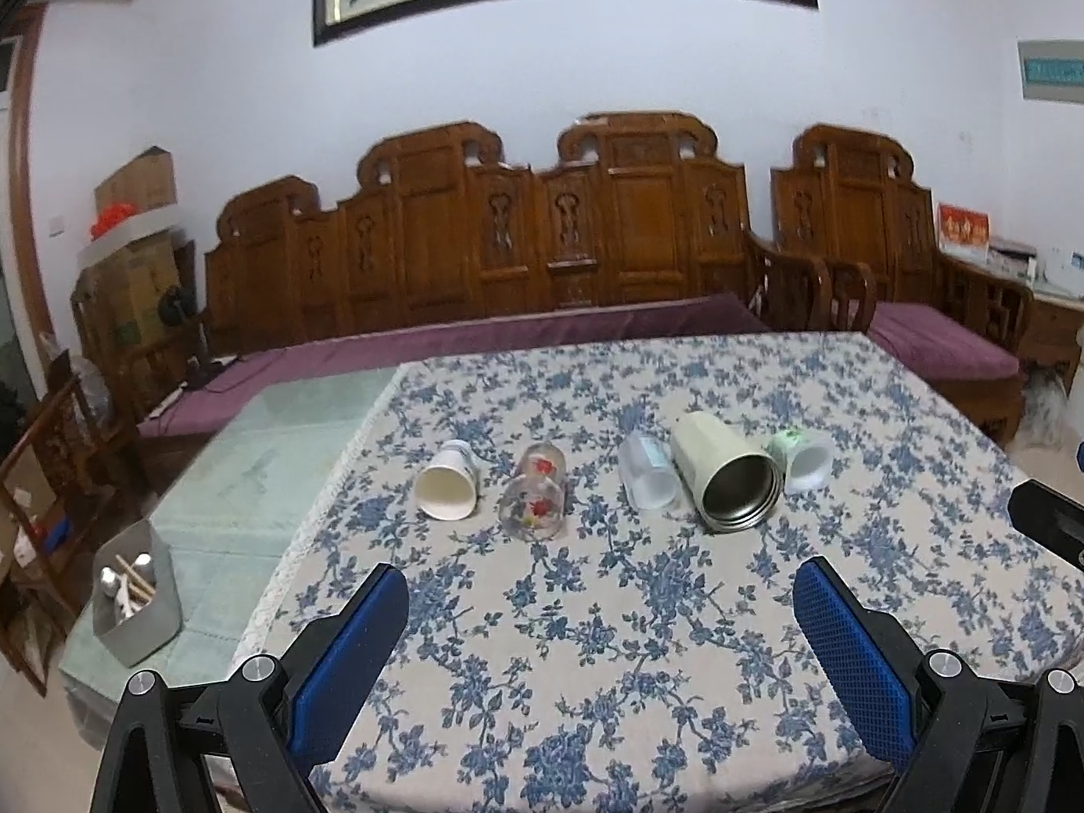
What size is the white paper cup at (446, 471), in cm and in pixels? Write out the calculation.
Actual span ≈ 8.8 cm
Edges: (446, 443), (446, 521)
Apparent span = 521 - 443 = 78 px
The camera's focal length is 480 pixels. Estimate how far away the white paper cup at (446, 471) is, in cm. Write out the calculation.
Distance from the camera = focal length * actual span / apparent span = 480 * 8.8 / 78 = 54.2 cm
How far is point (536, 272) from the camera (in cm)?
149.2
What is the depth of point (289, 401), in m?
0.83
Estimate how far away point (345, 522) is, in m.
0.52
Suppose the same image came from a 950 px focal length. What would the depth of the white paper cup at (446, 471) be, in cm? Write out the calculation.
Distance from the camera = focal length * actual span / apparent span = 950 * 8.8 / 78 = 107.2 cm
